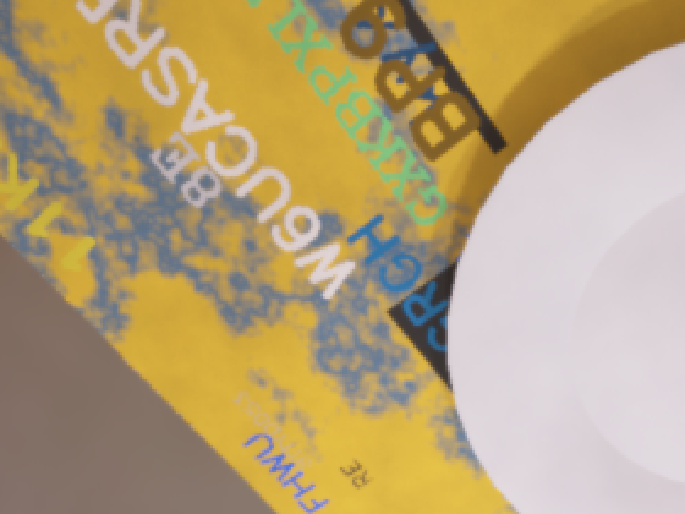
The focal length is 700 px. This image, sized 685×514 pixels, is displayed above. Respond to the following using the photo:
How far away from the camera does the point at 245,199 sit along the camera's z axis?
1.066ft

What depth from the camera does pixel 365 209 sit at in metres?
0.310

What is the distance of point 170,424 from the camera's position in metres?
0.750

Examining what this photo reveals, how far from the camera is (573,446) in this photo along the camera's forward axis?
0.302 metres

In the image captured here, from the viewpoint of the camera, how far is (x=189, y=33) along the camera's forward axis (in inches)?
12.30

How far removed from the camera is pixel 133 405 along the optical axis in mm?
734

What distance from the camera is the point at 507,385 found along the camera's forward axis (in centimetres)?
30.0

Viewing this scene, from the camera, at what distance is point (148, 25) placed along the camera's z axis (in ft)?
1.039

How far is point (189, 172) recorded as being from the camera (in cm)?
32.9
